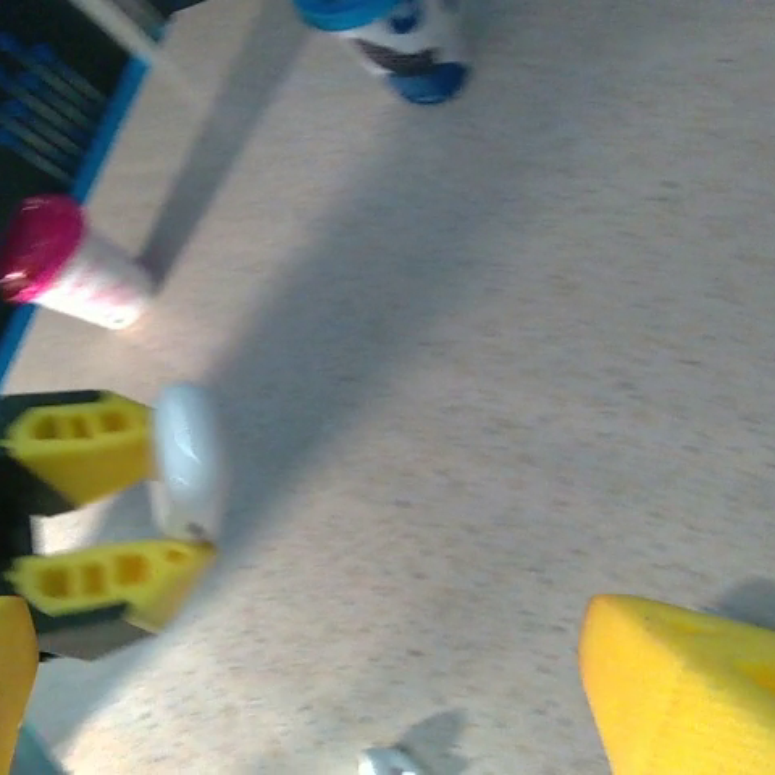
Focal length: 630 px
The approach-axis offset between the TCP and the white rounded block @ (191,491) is 3 in.
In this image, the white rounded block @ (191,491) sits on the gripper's left.
